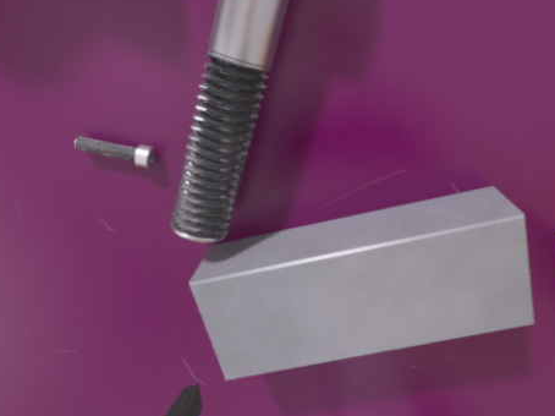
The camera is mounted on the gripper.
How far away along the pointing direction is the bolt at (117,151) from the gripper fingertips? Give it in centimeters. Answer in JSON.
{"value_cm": 6.8}
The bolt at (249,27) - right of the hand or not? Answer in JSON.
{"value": false}
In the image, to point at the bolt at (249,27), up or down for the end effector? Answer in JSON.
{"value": "up"}
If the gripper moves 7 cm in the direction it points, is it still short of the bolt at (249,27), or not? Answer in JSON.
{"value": false}
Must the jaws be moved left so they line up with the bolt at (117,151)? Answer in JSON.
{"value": true}
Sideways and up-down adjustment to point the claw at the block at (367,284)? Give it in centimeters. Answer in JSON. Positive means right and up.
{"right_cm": -0.6, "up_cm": 0.2}
